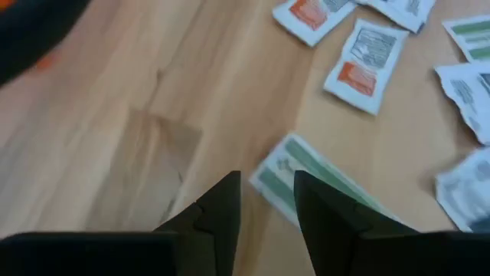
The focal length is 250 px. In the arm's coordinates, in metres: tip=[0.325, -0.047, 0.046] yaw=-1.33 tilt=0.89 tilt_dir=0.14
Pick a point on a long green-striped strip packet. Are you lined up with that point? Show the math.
Long green-striped strip packet: pixel (312, 162)
Going straight down, the gripper lands at: (265, 190)
Offset right in the picture ≈ 0.024 m
Offset up in the picture ≈ 0.015 m
Picture right, in the arm's axes = (cos(yaw), sin(yaw)) = (cos(-1.33), sin(-1.33)) = (0.238, -0.971)
Picture up, in the arm's axes = (-sin(yaw), cos(yaw)) = (0.971, 0.238)
Move = offset right × picture right + offset up × picture up = 0.024 × (0.238, -0.971) + 0.015 × (0.971, 0.238) = (0.020, -0.020) m
New position = tip + move = (0.325, -0.047) + (0.020, -0.020) = (0.345, -0.067) m
Distance to move = √(0.020² + (-0.020)²) = 0.028 m
Lined up (within 0.02 m)? 0.028 ≥ 0.02, so no
